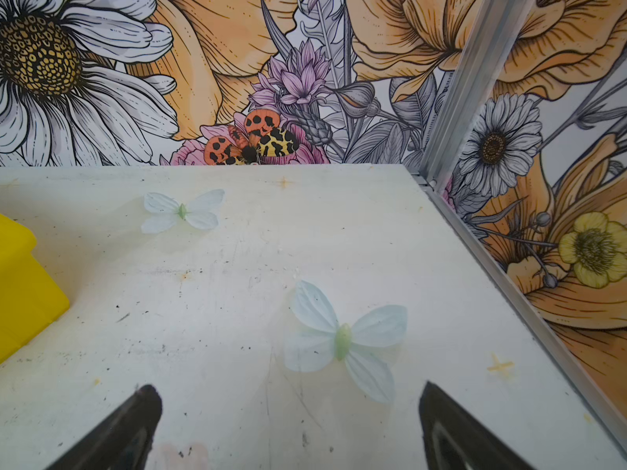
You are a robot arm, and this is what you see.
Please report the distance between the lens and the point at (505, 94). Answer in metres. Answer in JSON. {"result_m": 0.371}
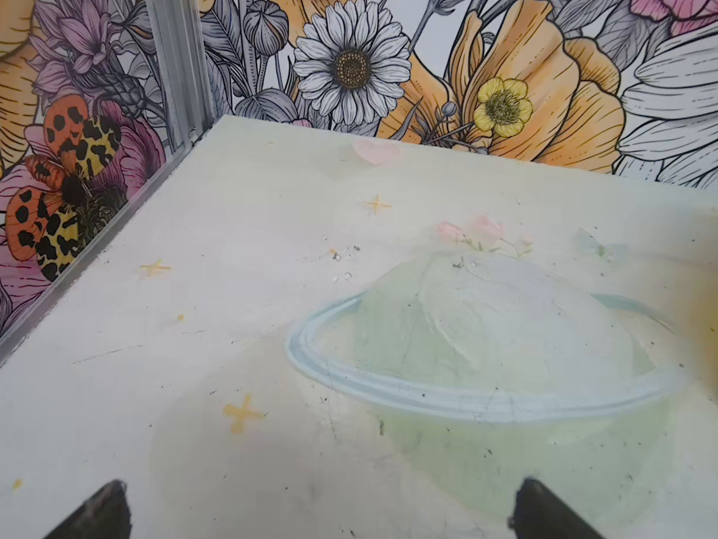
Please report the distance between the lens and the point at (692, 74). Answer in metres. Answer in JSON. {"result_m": 0.401}
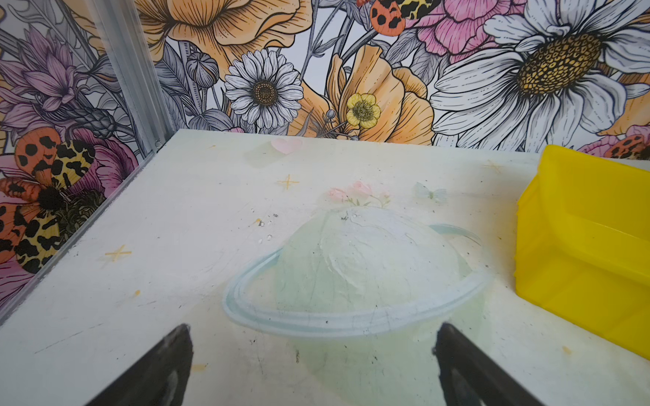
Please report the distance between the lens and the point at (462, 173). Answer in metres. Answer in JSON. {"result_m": 0.383}
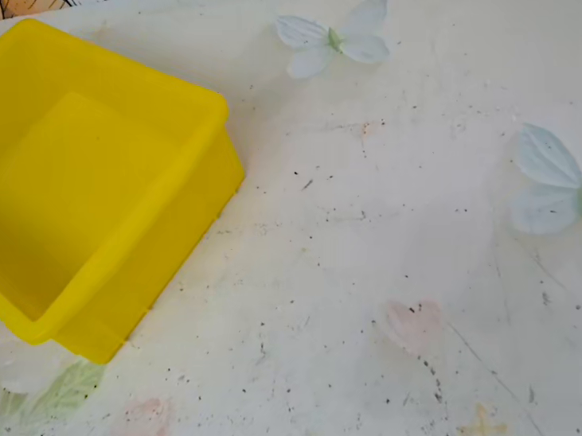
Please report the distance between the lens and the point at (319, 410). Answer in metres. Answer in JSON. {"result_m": 0.313}
